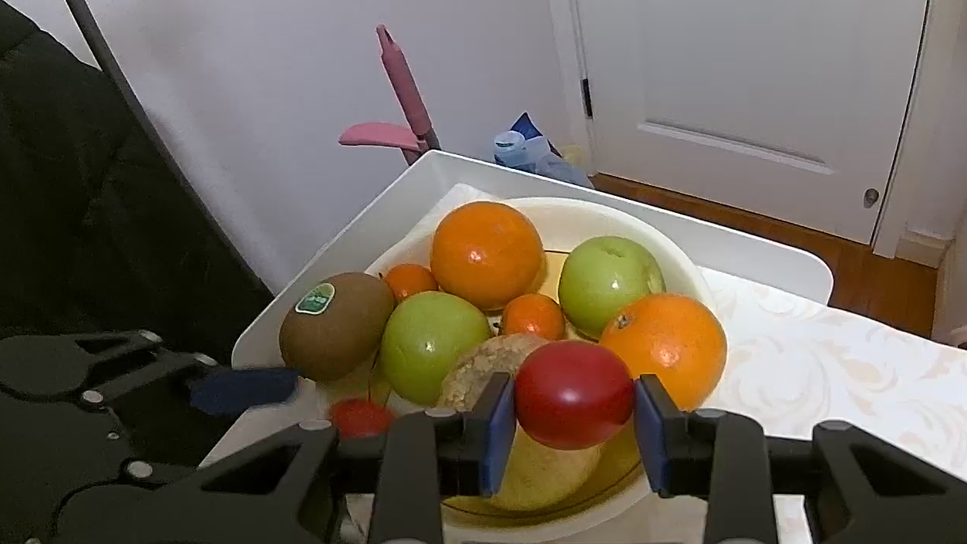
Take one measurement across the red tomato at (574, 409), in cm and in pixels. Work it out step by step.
Actual size: about 2.7 cm
Endpoints: (574, 340), (574, 449)
Apparent size = 449 - 340 = 109 px
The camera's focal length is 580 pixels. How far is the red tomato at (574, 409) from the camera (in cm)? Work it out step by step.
Depth = focal length * actual size / apparent size = 580 * 2.7 / 109 = 14.4 cm
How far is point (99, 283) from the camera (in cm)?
40.2
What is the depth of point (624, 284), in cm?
26.7
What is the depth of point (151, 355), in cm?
17.5
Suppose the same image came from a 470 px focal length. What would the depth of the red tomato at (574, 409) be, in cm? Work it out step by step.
Depth = focal length * actual size / apparent size = 470 * 2.7 / 109 = 11.6 cm
